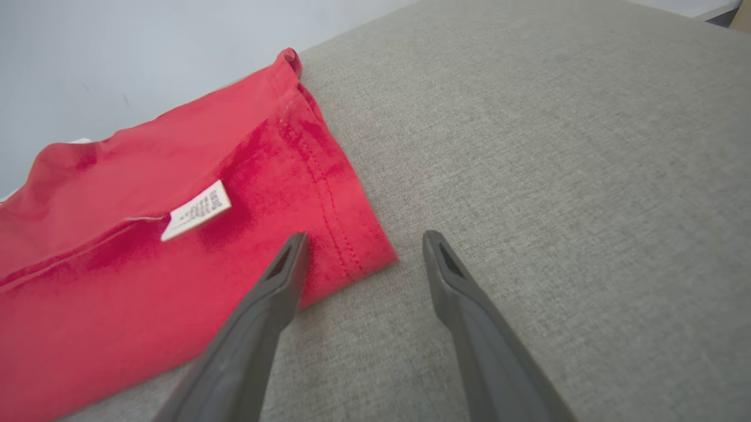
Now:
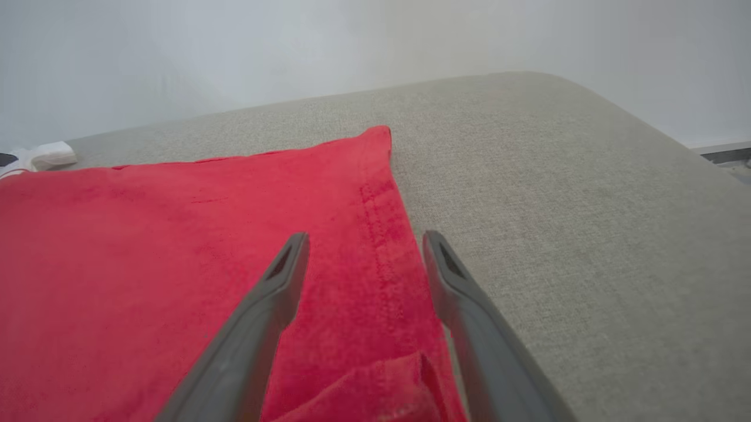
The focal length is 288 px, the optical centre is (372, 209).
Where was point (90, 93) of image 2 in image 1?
[53, 123]
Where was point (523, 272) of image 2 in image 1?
[494, 141]
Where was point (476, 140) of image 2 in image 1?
[431, 49]
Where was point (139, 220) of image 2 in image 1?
[123, 203]
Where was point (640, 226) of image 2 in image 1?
[602, 78]
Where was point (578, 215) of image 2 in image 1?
[540, 83]
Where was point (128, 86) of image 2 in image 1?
[88, 106]
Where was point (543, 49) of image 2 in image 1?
out of view
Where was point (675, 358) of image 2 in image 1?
[654, 174]
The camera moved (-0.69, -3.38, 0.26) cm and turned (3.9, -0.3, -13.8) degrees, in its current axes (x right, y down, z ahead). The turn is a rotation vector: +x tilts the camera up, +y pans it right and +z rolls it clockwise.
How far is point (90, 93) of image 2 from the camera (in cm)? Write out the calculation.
Match in image 1: (53, 123)
Lens distortion: too large to triangulate
Depth by eye ~ 41.5 cm
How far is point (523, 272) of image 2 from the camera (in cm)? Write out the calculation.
Match in image 1: (494, 141)
Lens distortion: small
Without the rotation = (494, 141) rotated by (-3.9, 0.3, 13.8) degrees = (505, 192)
Shift in y = 192 - 272 = -80 px
Pixels from centre = 192 - 209 = -17 px
Depth = (focal length * move down - pixels from centre * move ahead) / shift = (288 * (-3.38) - (-17) * 0.26) / (-80) = (-973.44 - (-4.42)) / (-80) = -969.02 / (-80) = 12.1 cm
